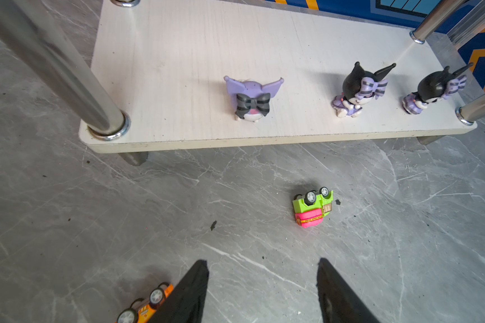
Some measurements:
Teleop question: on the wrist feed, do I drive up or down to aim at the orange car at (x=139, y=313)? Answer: Down.
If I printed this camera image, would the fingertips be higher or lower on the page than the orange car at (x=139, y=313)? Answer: Higher.
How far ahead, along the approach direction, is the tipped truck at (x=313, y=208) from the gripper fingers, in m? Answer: 0.114 m.
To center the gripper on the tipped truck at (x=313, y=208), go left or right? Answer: Right.
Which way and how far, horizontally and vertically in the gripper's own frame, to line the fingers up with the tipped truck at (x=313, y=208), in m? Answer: 0.062 m to the right; 0.059 m down.
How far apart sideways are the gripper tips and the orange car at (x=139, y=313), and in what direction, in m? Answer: 0.098 m to the left.
